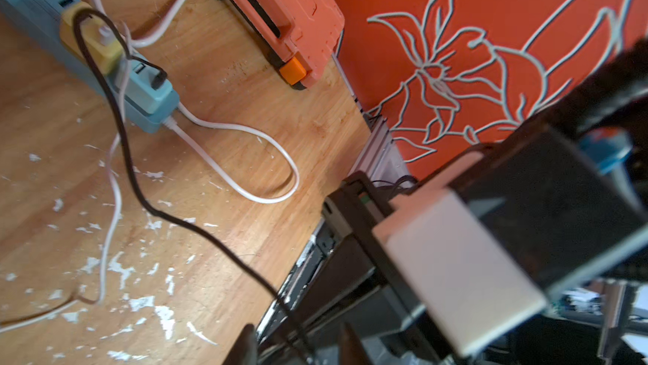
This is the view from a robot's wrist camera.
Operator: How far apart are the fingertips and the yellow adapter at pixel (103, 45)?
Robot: Approx. 10.4 inches.
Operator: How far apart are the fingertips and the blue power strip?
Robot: Approx. 13.3 inches.
